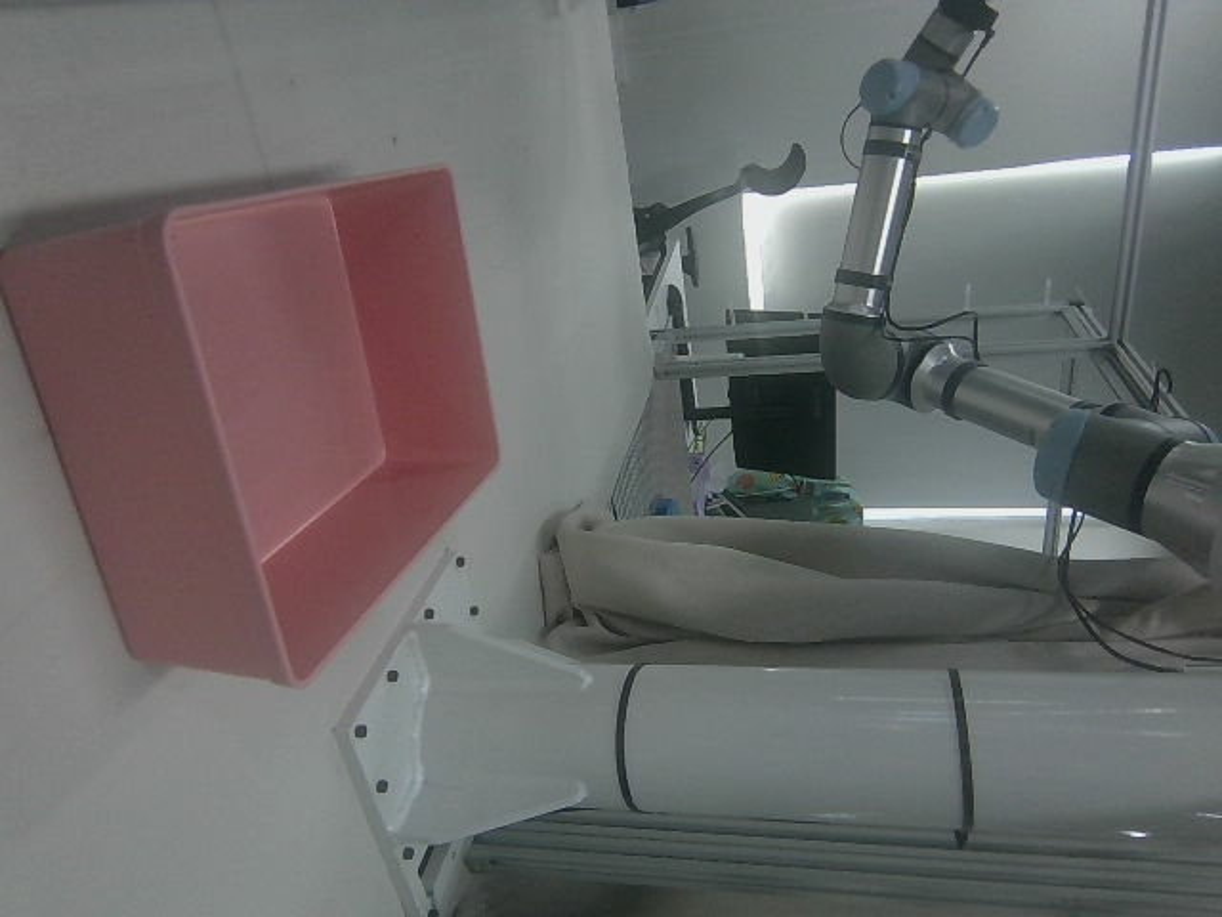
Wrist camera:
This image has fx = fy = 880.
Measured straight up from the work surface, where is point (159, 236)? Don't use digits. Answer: four inches
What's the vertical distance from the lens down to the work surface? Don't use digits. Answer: fifteen inches
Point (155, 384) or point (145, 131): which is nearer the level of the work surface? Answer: point (145, 131)
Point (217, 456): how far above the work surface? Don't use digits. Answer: four inches
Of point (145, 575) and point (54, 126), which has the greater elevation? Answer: point (145, 575)
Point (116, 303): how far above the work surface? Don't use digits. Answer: three inches
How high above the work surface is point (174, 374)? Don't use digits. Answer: three inches
